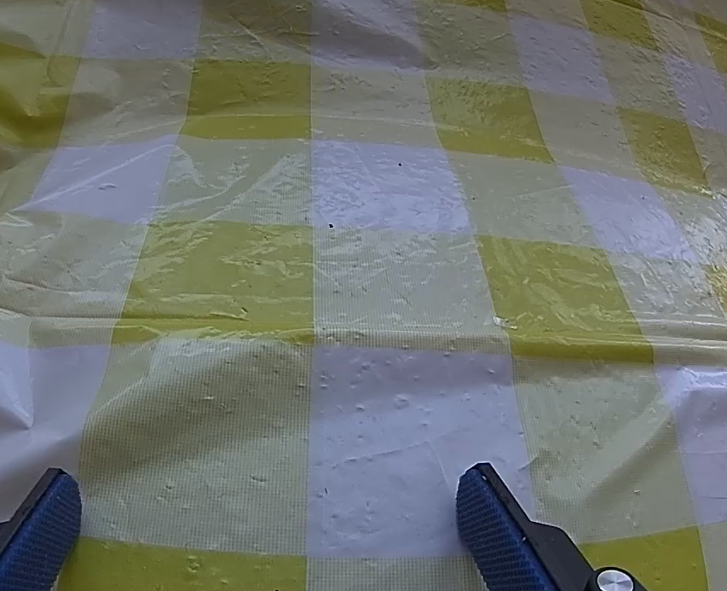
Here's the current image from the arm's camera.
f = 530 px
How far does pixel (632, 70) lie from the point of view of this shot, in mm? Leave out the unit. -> 277
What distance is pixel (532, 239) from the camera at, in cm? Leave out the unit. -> 19.3
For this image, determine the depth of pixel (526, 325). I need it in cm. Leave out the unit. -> 16.2
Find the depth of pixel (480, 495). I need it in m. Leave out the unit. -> 0.105
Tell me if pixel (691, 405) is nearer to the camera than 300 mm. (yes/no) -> Yes.
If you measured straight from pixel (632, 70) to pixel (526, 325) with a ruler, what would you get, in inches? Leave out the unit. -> 8.8
